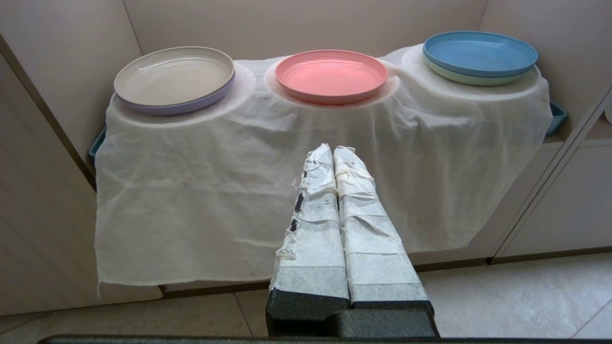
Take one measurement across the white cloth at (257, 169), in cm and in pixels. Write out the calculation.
True size ≈ 72.7 cm
Edges: (97, 183), (539, 145)
Apparent size = √((539 - 97)² + (183 - 145)²) = 444 px
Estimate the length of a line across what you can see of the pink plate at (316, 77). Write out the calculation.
True size ≈ 19.4 cm
Edges: (276, 77), (387, 77)
Apparent size = 387 - 276 = 111 px
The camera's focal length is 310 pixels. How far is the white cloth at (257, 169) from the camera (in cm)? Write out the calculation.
Distance = focal length × true size / apparent size = 310 × 72.7 / 444 = 50.8 cm
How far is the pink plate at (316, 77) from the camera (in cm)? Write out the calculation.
Distance = focal length × true size / apparent size = 310 × 19.4 / 111 = 54.2 cm
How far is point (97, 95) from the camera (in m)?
0.502
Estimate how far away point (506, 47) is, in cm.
60.0
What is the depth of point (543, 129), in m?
0.521
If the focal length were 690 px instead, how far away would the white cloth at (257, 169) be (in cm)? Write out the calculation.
Distance = focal length × true size / apparent size = 690 × 72.7 / 444 = 113.0 cm
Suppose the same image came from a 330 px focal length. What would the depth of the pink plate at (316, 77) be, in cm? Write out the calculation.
Distance = focal length × true size / apparent size = 330 × 19.4 / 111 = 57.7 cm
